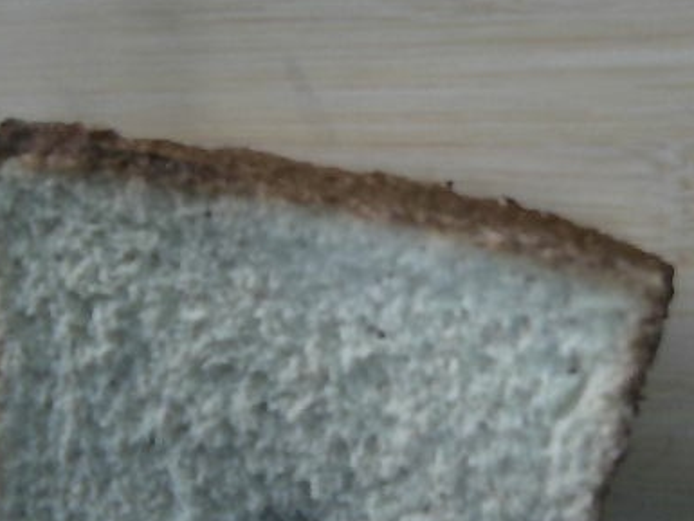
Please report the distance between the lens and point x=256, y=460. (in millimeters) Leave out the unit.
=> 133
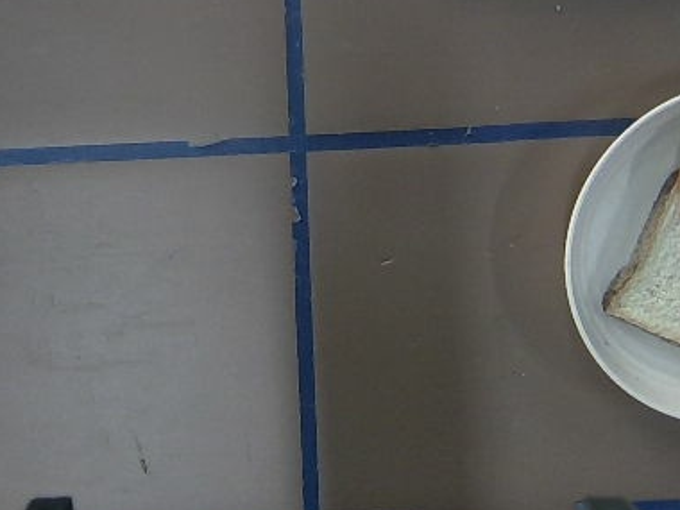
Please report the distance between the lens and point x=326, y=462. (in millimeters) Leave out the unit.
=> 541
